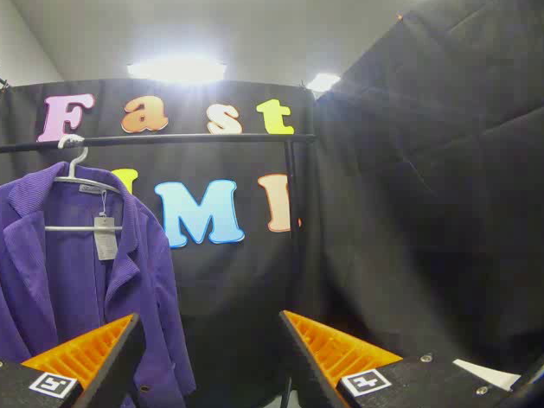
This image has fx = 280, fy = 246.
The distance between the lens and the spot at pixel column 73, row 18 is 1.4 m.
Depth comparison of the spot at pixel column 380, row 212 and the spot at pixel column 175, row 145: the farther is the spot at pixel column 175, row 145.
The range from the camera to the spot at pixel column 92, row 4 is 1.3 m.
As the crow flies, the spot at pixel column 175, row 145 to the spot at pixel column 70, row 40 is 2.1 m.
Looking at the spot at pixel column 236, row 63 and the spot at pixel column 305, row 17, the one further back is the spot at pixel column 236, row 63.
